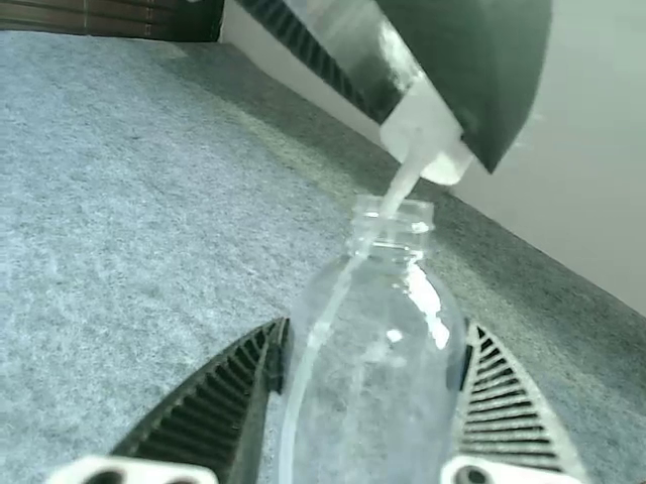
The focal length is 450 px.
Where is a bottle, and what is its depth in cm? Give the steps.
Location: (373, 415)
Opposite edges: (292, 336), (464, 352)
Span in pixels = √((464 - 292)² + (352 - 336)²) = 173 px
Actual span ≈ 4.4 cm
Depth = focal length × actual span / span in pixels = 450 × 4.4 / 173 = 11.4 cm
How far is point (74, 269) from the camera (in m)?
0.274
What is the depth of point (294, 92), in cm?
63.5
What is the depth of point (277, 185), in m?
0.421
